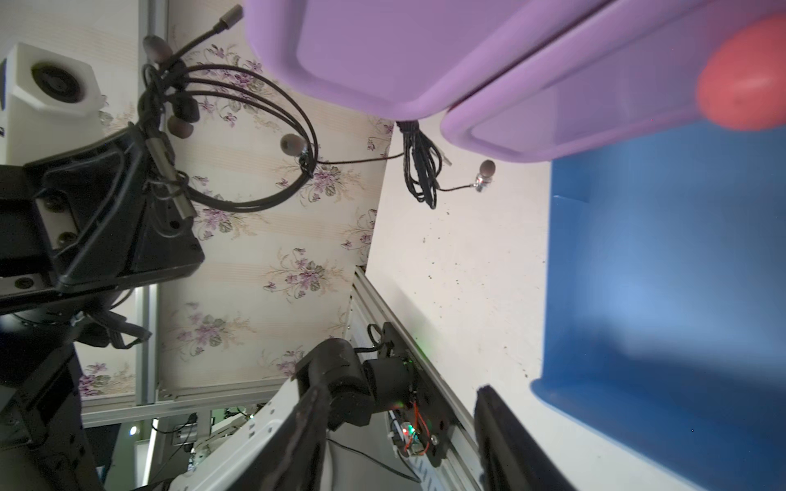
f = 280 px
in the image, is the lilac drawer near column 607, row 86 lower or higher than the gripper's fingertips In the image, the lilac drawer near column 607, row 86 appears higher than the gripper's fingertips.
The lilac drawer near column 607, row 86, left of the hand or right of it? The lilac drawer near column 607, row 86? right.
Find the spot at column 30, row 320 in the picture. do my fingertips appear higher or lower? In the picture, the fingertips appear lower than the spot at column 30, row 320.
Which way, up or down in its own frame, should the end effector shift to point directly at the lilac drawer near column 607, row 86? It's up.
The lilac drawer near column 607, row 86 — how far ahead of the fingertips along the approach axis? I'd say 3.7 cm.
